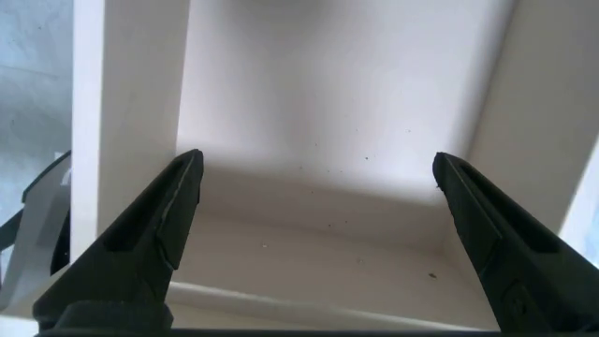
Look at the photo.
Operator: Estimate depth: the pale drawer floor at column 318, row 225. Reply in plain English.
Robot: The distance from the camera to the pale drawer floor at column 318, row 225 is 0.345 metres.
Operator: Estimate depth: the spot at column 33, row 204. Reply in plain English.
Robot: The distance from the camera to the spot at column 33, row 204 is 0.514 metres.
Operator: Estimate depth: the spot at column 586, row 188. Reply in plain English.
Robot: The distance from the camera to the spot at column 586, row 188 is 0.189 metres.
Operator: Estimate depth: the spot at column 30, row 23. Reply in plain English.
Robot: The distance from the camera to the spot at column 30, row 23 is 0.641 metres.
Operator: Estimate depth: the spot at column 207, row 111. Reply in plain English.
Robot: The distance from the camera to the spot at column 207, row 111 is 0.305 metres.
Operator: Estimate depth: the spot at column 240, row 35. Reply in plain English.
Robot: The distance from the camera to the spot at column 240, row 35 is 0.285 metres.
